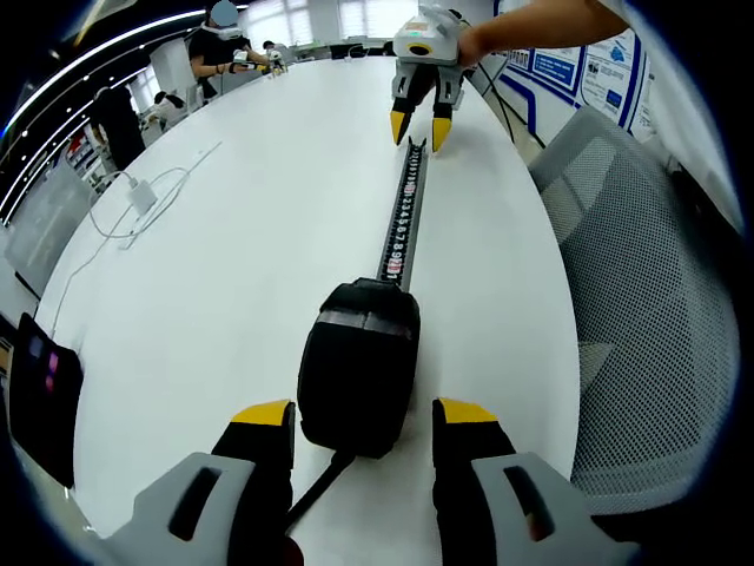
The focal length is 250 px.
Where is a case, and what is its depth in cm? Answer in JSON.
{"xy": [359, 360], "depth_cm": 8.1}
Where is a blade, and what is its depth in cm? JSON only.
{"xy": [403, 208], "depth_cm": 23.2}
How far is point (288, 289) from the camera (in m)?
0.20
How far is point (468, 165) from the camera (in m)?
0.29
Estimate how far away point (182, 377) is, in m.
0.16
